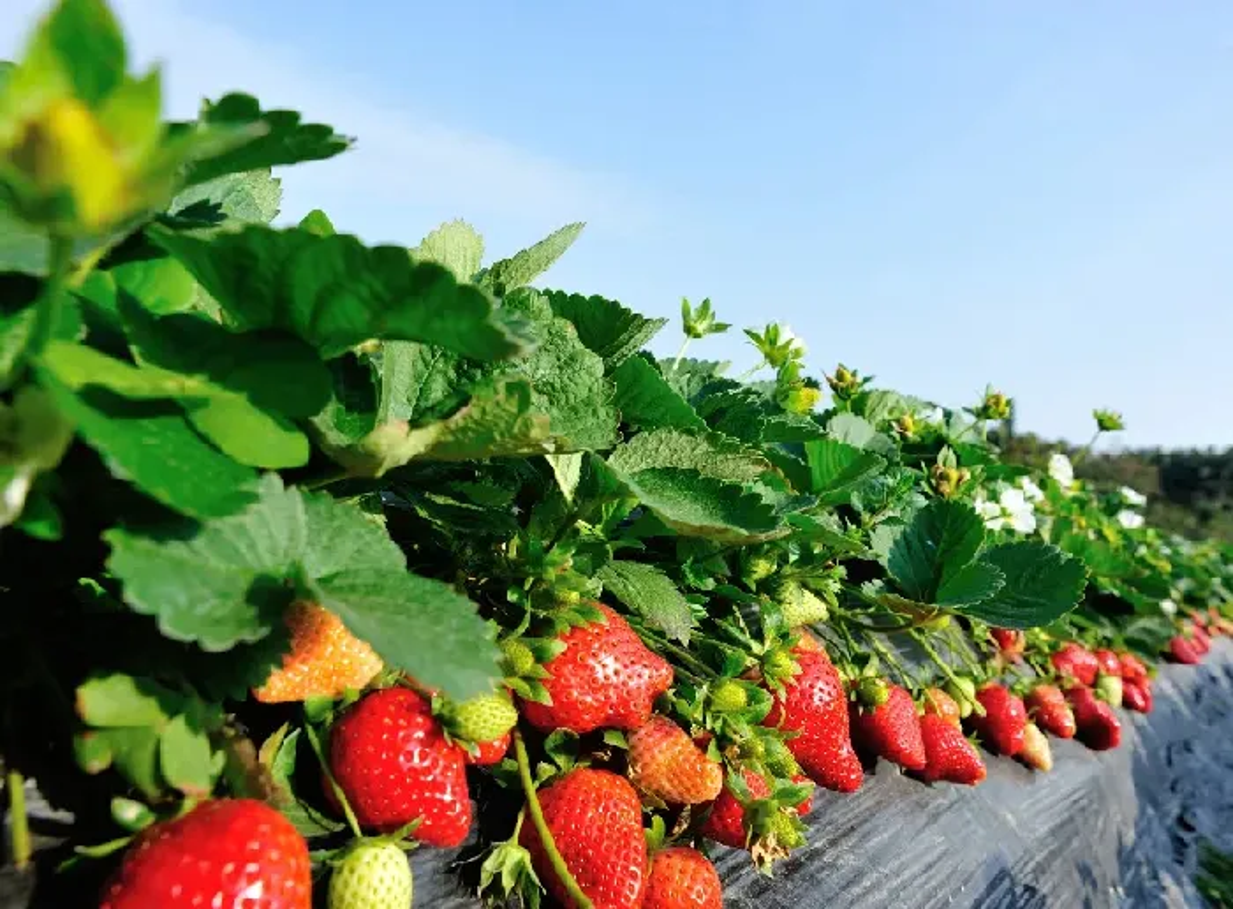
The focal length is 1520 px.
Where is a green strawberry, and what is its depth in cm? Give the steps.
Pixel: (372, 879)
Opposite edges: (330, 890), (409, 869)
Apparent size = sqrt((409 - 330)^2 + (890 - 869)^2) = 82 px
Actual size: about 1.6 cm
Distance from the camera = focal length * actual size / apparent size = 1520 * 1.6 / 82 = 29.7 cm
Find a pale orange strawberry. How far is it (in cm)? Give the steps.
Pixel: (319, 659)
Opposite edges: (252, 693), (358, 638)
Apparent size = sqrt((358 - 252)^2 + (693 - 638)^2) = 119 px
Actual size: about 2.4 cm
Distance from the camera = focal length * actual size / apparent size = 1520 * 2.4 / 119 = 30.7 cm
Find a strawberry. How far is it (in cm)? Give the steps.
Pixel: (215, 862)
Opposite edges: (108, 883), (307, 851)
Apparent size = sqrt((307 - 108)^2 + (883 - 851)^2) = 202 px
Actual size: about 3.5 cm
Distance from the camera = focal length * actual size / apparent size = 1520 * 3.5 / 202 = 26.3 cm
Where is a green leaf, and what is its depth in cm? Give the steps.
Pixel: (312, 566)
Opposite edges: (104, 538), (488, 633)
Apparent size = sqrt((488 - 104)^2 + (633 - 538)^2) = 396 px
Actual size: about 6.6 cm
Distance from the camera = focal length * actual size / apparent size = 1520 * 6.6 / 396 = 25.3 cm
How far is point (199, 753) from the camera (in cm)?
26.6
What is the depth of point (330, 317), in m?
0.258
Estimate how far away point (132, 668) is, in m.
0.263
